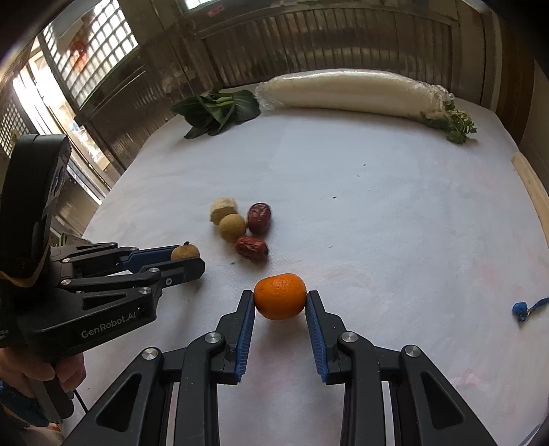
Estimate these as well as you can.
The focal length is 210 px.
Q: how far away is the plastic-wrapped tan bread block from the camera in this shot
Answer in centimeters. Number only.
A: not in frame
Q: Need depth of the spot at pixel (117, 285) from the camera. Answer in centimeters. Number only.
A: 9.3
Q: How much distance separates the camera from the small orange mandarin (centimeters)? Number only.
A: 10.9
